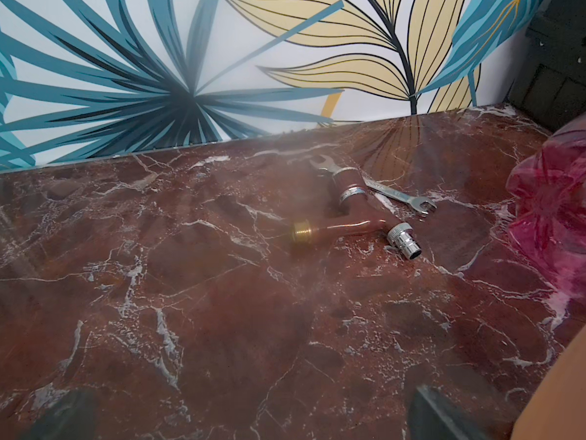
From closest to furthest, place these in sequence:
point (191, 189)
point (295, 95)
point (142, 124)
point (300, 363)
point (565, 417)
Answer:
point (565, 417)
point (300, 363)
point (191, 189)
point (142, 124)
point (295, 95)

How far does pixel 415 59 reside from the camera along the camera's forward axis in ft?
1.689

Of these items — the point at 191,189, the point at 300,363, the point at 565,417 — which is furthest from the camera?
the point at 191,189

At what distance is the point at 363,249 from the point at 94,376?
0.251m

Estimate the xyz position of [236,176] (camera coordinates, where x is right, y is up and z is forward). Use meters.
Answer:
(-0.072, 0.050, 0.402)

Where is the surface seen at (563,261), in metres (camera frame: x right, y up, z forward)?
(0.229, -0.033, 0.318)

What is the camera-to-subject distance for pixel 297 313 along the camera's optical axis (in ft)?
0.922

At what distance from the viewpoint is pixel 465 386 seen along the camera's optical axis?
253 millimetres

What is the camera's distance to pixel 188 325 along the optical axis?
0.866 ft

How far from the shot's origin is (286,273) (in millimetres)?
308

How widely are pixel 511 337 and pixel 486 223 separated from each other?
12.5cm

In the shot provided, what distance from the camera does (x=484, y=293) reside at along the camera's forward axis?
310 millimetres

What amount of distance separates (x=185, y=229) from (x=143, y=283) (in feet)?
0.231

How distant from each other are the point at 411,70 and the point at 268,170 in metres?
0.281

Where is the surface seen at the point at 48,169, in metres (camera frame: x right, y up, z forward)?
(-0.319, 0.061, 0.390)

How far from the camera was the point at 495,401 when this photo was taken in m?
0.247

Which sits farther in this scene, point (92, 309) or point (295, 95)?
point (295, 95)

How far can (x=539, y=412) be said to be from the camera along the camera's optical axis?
0.184 m

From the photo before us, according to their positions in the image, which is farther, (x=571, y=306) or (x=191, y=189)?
(x=191, y=189)

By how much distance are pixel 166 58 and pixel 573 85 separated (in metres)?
0.518

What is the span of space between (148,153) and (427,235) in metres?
0.352

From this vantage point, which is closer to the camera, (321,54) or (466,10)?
(321,54)

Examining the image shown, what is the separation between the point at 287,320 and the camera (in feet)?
0.903
